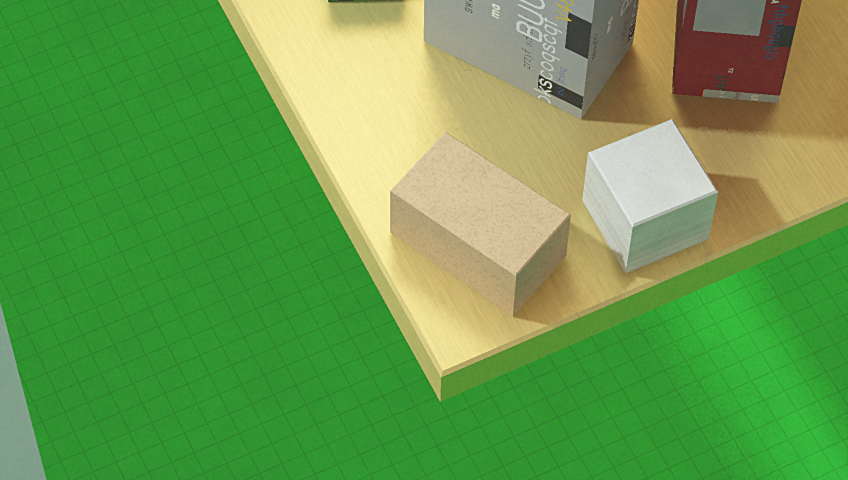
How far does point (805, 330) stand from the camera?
2.219 meters

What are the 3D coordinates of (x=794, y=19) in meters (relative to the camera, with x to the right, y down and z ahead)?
(0.183, -0.109, 1.297)

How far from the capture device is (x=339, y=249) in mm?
2255

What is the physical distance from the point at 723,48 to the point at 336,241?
96.7 cm

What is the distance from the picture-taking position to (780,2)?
1.286m

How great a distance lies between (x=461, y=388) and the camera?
1.301 meters

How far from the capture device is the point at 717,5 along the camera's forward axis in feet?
4.243

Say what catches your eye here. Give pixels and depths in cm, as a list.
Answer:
- box [479,223]: 127.4 cm

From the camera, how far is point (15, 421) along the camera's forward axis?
43.26 inches

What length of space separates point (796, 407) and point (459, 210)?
0.963 metres

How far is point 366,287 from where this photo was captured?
2.236 m

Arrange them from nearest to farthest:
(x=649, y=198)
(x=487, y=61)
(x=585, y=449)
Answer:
(x=649, y=198) < (x=487, y=61) < (x=585, y=449)

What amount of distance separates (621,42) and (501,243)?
15.0 cm

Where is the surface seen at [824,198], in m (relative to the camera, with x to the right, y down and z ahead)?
(0.203, -0.021, 1.332)

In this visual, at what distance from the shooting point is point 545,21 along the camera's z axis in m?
1.302

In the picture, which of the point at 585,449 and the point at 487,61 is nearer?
the point at 487,61

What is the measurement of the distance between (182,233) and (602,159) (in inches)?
40.11
